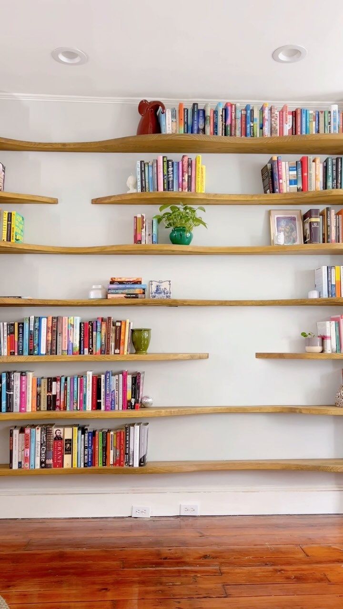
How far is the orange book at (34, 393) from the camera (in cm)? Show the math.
Edge pixels: (34, 376), (33, 412)
True size ≈ 21.9 cm
Apparent size = √((34 - 33)² + (412 - 376)²) = 36 px
Focal length ≈ 460 px
Depth = focal length × true size / apparent size = 460 × 21.9 / 36 = 279.8 cm
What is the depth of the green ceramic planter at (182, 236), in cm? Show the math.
Edge pixels: (169, 236), (193, 236)
True size ≈ 15.2 cm
Apparent size = 193 - 169 = 24 px
Depth = focal length × true size / apparent size = 460 × 15.2 / 24 = 291.3 cm
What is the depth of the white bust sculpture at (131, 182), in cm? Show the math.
Edge pixels: (131, 175), (131, 193)
True size ≈ 11.8 cm
Apparent size = 193 - 175 = 18 px
Depth = focal length × true size / apparent size = 460 × 11.8 / 18 = 301.6 cm
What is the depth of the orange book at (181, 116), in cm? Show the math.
Edge pixels: (181, 102), (181, 134)
True size ≈ 20.3 cm
Apparent size = 134 - 102 = 32 px
Depth = focal length × true size / apparent size = 460 × 20.3 / 32 = 291.8 cm
